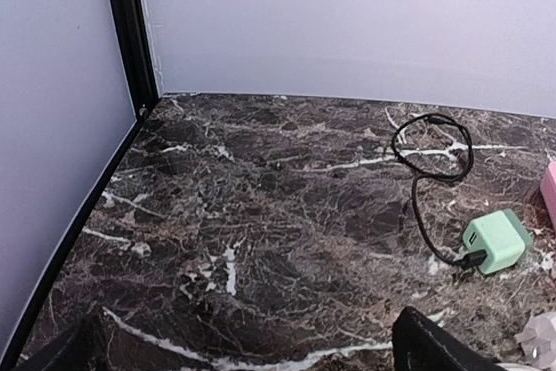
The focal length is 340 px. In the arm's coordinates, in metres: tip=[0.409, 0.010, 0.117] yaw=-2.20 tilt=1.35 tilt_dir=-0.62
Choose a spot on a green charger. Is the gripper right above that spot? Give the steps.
Green charger: pixel (496, 240)
Spot straight below the gripper: below the image
Gap right in the image ≈ 0.178 m
Gap up in the image ≈ 0.077 m
Image right, in the arm's axes = (cos(yaw), sin(yaw)) = (cos(-2.20), sin(-2.20)) = (-0.589, -0.808)
Image up, in the arm's axes = (-sin(yaw), cos(yaw)) = (0.808, -0.589)
Move = gap right · image right + gap up · image up = 0.178 · (-0.589, -0.808) + 0.077 · (0.808, -0.589) = (-0.043, -0.189) m
New position = tip + move = (0.409, 0.010) + (-0.043, -0.189) = (0.366, -0.179) m
Length of the move = √((-0.043)² + (-0.189)²) = 0.194 m
Lined up (within 0.02 m)? 0.194 ≥ 0.02, so no
